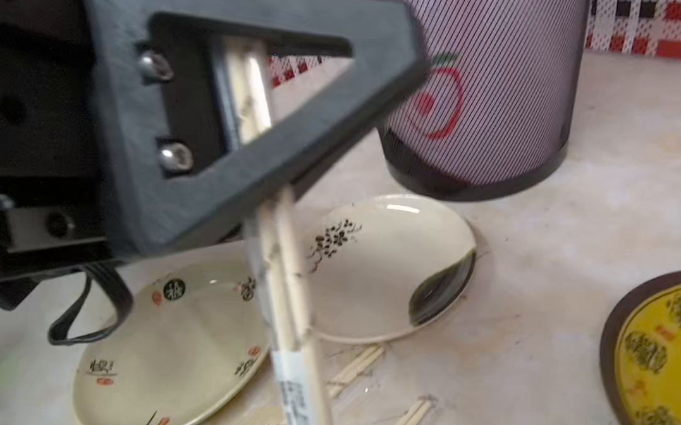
[request] Which is nearer to the camera, would you say: pixel column 88, row 393 or pixel column 184, row 11?
[reply] pixel column 184, row 11
[request] the depth at pixel column 233, row 408, in mm?
[reply] 279 millimetres
[request] please estimate depth for pixel column 468, row 418
Measure in mm.
[reply] 233 millimetres
[request] Where along the depth axis is pixel column 532, row 89, counting from the camera, in mm?
[reply] 326 millimetres
[request] How much distance lies between pixel column 233, row 408 and pixel column 532, row 89, point to point, in mm?
[reply] 308 millimetres
[request] Checking: how far is pixel column 294, row 228 from my camera right now, in mm?
[reply] 120 millimetres
[request] Where along the depth axis is pixel column 571, row 335, counting from the camera, in mm?
[reply] 254 millimetres
